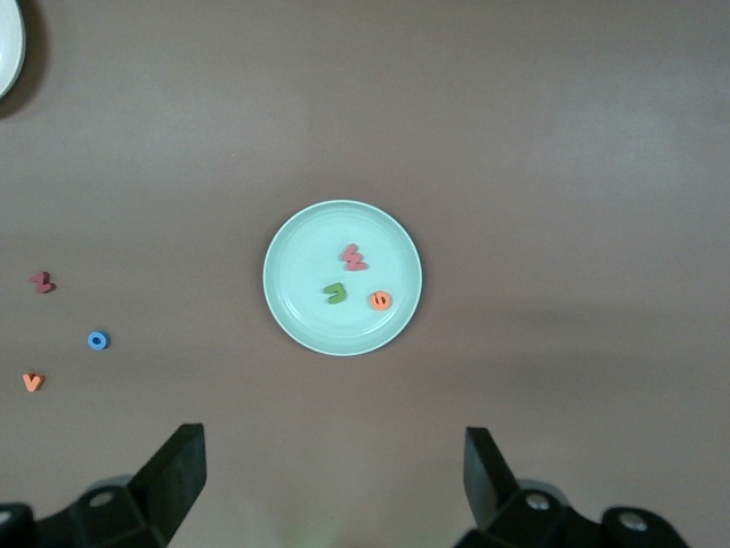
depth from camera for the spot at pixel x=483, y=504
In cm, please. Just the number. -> 12.4
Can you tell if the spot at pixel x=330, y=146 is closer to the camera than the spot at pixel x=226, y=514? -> yes
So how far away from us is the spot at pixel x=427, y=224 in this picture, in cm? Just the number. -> 56.3
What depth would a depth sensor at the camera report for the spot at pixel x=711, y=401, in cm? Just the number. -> 59.8
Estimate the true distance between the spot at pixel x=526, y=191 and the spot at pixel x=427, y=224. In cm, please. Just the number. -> 13.1
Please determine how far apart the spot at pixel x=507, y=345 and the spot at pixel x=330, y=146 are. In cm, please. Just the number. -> 34.6
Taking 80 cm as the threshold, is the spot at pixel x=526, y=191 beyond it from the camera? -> no
